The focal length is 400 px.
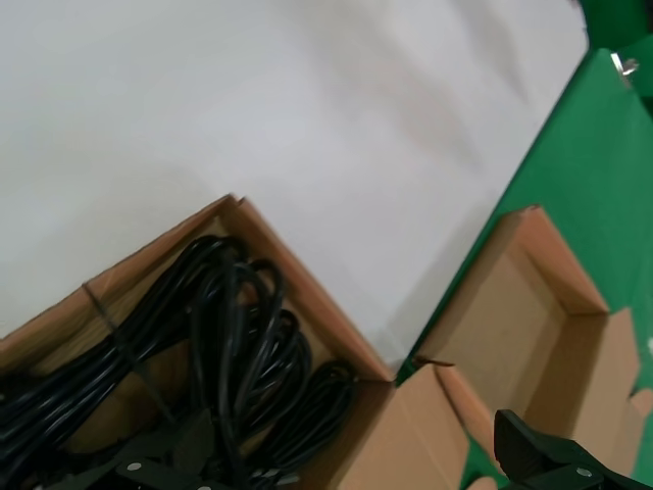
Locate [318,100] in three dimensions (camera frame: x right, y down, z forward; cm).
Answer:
(-0.9, -14.0, 38.1)

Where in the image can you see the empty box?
(520, 327)

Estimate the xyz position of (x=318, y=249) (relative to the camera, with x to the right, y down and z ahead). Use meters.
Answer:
(-0.009, 0.002, 0.353)

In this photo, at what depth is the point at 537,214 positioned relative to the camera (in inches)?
18.51

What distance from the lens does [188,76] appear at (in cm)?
31.6

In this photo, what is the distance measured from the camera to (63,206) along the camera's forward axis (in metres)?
0.257

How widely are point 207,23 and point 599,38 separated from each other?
4.197 feet

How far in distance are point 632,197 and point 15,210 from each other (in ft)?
2.862

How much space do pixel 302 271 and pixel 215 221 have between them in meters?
0.080

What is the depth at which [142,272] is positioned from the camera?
0.259 meters

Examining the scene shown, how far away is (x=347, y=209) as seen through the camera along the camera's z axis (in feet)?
1.237

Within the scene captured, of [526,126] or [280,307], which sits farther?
[526,126]

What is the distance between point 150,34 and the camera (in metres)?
0.305

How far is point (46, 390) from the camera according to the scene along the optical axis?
20.6 centimetres

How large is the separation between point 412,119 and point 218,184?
24.1 centimetres

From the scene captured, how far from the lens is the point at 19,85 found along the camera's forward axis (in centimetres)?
25.5

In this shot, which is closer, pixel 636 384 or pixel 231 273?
pixel 231 273
